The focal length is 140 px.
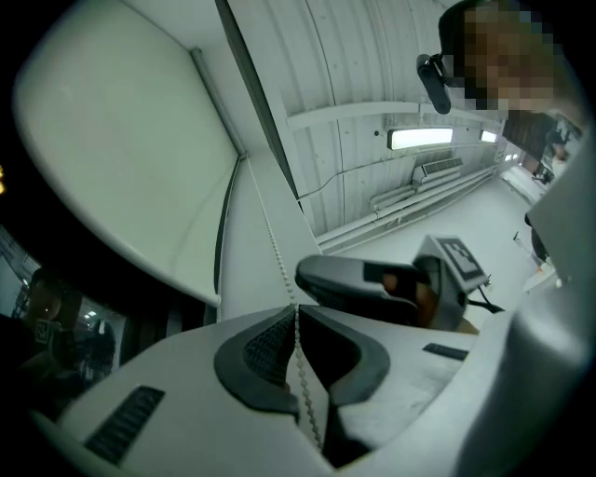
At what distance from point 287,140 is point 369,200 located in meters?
1.619

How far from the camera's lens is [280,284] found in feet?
0.819

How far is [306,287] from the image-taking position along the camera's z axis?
0.127 m

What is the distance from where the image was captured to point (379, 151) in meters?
1.469

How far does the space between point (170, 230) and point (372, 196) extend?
2.363 metres

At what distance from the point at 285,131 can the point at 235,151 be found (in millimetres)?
443

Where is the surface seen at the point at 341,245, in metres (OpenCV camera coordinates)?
(0.651, 0.113, 2.078)

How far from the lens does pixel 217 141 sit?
0.514 m

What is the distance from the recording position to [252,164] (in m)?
0.719

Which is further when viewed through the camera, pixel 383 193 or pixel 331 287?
pixel 383 193

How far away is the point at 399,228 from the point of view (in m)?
2.098

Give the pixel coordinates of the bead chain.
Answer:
(297, 328)

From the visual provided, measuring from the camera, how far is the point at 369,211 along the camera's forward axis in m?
2.243

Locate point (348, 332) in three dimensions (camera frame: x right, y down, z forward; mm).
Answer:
(27, 50, 64)

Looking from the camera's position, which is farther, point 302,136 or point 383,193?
point 383,193

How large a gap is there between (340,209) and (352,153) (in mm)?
827

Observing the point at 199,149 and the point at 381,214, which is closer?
the point at 199,149

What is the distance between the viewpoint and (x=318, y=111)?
35.06 inches
